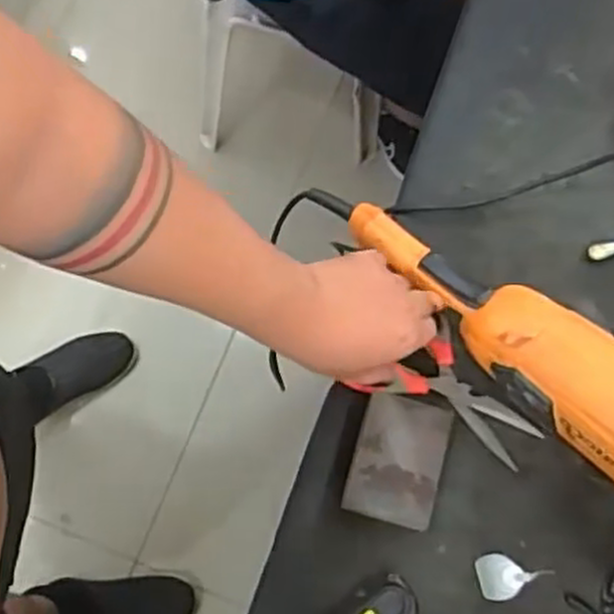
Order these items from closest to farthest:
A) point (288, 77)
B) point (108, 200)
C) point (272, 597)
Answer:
1. point (108, 200)
2. point (272, 597)
3. point (288, 77)

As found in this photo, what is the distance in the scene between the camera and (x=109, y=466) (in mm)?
1383

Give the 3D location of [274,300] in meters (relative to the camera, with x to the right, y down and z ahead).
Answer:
(-0.022, -0.004, 0.540)

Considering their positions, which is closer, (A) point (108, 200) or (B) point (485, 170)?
(A) point (108, 200)

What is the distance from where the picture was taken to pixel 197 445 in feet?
4.663

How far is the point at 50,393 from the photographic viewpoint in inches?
54.68

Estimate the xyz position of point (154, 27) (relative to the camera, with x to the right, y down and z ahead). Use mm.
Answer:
(-358, -653, 1853)

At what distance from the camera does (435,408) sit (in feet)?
2.197

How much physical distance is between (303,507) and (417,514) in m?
0.095

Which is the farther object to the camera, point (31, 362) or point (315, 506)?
point (31, 362)

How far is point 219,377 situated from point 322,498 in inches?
31.96

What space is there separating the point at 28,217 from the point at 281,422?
1.078 m

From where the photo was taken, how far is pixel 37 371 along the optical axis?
1388 millimetres

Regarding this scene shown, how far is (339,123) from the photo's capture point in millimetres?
1589

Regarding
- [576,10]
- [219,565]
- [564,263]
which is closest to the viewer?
[564,263]

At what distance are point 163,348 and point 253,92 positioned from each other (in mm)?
566

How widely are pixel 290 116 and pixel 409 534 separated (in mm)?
1134

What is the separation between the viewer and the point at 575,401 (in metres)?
0.597

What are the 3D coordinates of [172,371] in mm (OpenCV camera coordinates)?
(-249, 118, 1451)

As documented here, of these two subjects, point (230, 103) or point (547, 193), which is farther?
point (230, 103)

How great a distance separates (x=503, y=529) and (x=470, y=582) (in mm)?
52

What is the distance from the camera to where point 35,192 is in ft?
1.290

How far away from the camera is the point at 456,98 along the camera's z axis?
0.804 metres
